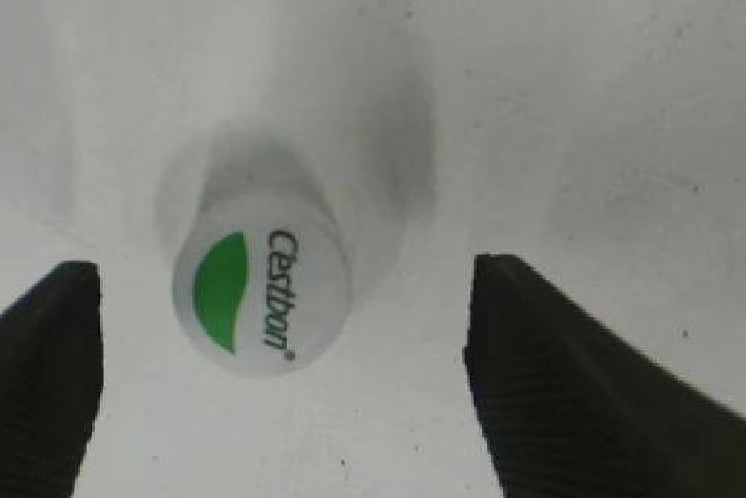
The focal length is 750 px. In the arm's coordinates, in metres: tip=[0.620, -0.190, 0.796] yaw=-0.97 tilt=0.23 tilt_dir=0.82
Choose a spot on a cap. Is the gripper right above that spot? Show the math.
Cap: pixel (261, 286)
Going straight down, the gripper lands at: (288, 304)
Error right in the picture ≈ -0.005 m
Error up in the picture ≈ 0.003 m
Picture right, in the arm's axes = (cos(yaw), sin(yaw)) = (cos(-0.97), sin(-0.97)) = (0.565, -0.825)
Picture up, in the arm's axes = (-sin(yaw), cos(yaw)) = (0.825, 0.565)
Move = error right × picture right + error up × picture up = -0.005 × (0.565, -0.825) + 0.003 × (0.825, 0.565) = (0.000, 0.006) m
Goal = tip + move = (0.620, -0.190) + (0.000, 0.006) = (0.620, -0.184) m
Distance to move = √(0.000² + 0.006²) = 0.006 m
Lined up (within 0.02 m)? 0.006 < 0.02, so yes
